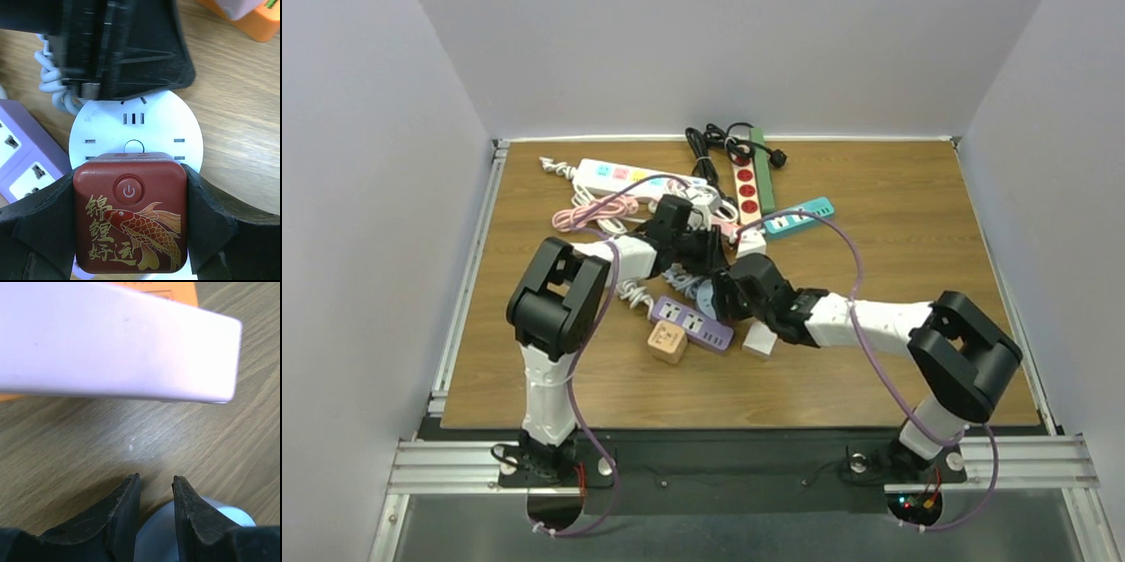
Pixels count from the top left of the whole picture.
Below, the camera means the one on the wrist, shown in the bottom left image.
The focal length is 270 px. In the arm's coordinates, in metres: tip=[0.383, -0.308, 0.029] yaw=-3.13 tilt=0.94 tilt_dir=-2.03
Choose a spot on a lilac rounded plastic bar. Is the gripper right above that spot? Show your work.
Lilac rounded plastic bar: pixel (83, 344)
Spot straight below the gripper: (145, 476)
Gap right in the picture ≈ -0.053 m
Gap up in the picture ≈ 0.049 m
Picture right, in the arm's axes = (cos(yaw), sin(yaw)) = (cos(-3.13), sin(-3.13)) = (-1.000, -0.012)
Picture up, in the arm's axes = (-sin(yaw), cos(yaw)) = (0.012, -1.000)
Move = gap right × picture right + gap up × picture up = -0.053 × (-1.000, -0.012) + 0.049 × (0.012, -1.000) = (0.054, -0.048) m
Target = tip + move = (0.383, -0.308) + (0.054, -0.048) = (0.437, -0.356) m
Length of the move = √(0.054² + (-0.048)²) = 0.072 m
Lined up (within 0.02 m)? 0.072 ≥ 0.02, so no
